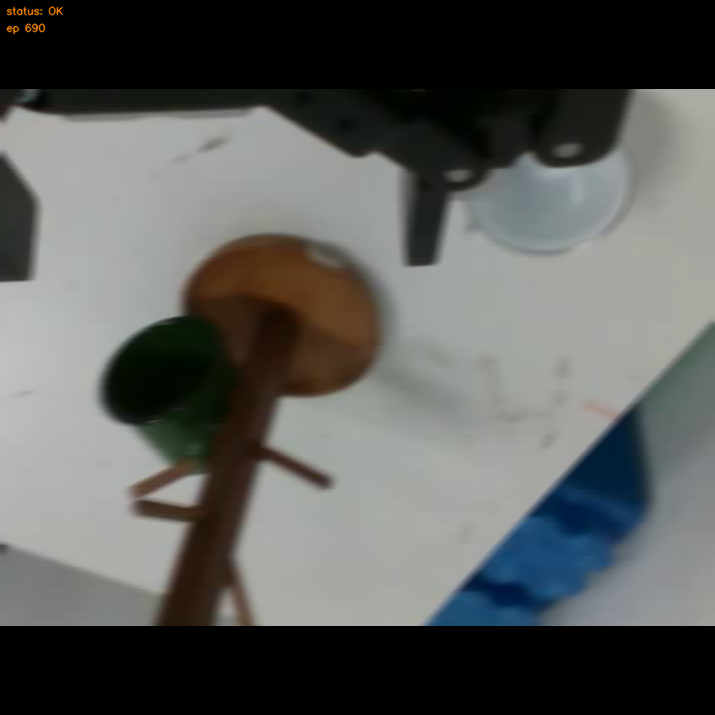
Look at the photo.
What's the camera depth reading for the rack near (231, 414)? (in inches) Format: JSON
{"result_in": 20.8}
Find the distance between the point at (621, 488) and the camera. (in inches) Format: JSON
{"result_in": 33.4}
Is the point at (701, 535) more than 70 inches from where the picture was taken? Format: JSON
{"result": false}
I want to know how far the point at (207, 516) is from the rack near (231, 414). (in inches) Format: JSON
{"result_in": 3.1}
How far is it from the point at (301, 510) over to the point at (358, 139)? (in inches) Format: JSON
{"result_in": 27.8}
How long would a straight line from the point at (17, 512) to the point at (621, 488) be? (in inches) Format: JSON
{"result_in": 24.9}
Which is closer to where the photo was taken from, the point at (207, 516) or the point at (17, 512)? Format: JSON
{"result": "point at (207, 516)"}
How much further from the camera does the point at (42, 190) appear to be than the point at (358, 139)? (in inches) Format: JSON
{"result_in": 18.7}
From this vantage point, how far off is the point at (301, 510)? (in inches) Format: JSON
{"result_in": 31.5}
